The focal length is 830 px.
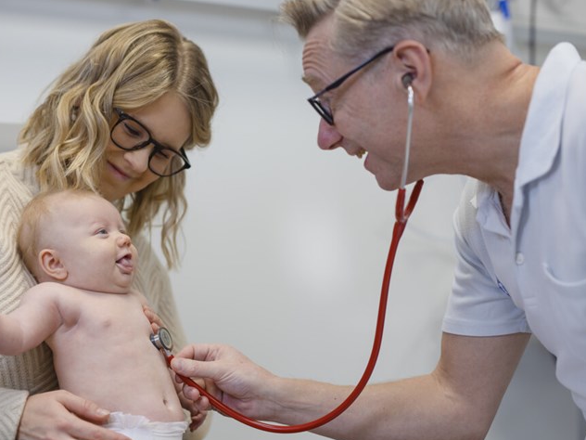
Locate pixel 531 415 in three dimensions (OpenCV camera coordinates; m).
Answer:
(0.77, 0.63, 2.71)

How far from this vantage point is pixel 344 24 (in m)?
1.28

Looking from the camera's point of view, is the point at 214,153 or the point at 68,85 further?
the point at 214,153

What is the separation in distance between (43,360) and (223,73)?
3.54ft

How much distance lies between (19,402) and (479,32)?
0.92 meters

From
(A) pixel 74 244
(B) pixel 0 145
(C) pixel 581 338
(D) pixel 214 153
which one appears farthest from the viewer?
(D) pixel 214 153

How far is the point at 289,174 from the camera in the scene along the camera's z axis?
7.81ft

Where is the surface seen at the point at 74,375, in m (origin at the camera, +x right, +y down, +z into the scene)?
(-0.37, 0.26, 1.37)

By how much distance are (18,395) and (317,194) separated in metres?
1.27

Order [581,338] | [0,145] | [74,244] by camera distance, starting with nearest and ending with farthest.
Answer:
1. [581,338]
2. [74,244]
3. [0,145]

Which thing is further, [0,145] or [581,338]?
[0,145]

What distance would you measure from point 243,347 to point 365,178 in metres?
0.64

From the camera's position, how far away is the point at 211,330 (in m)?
2.25

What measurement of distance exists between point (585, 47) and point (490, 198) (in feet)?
5.35

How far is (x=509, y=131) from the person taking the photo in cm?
126

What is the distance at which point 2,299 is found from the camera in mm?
1396

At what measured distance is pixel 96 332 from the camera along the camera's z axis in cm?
139

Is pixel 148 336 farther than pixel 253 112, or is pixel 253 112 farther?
pixel 253 112

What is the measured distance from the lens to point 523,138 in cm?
121

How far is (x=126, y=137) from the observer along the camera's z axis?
1.59 m

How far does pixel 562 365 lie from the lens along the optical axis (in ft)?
4.30

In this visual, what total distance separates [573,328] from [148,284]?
0.93 metres

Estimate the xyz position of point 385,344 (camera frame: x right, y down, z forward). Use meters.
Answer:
(0.28, 0.38, 2.51)
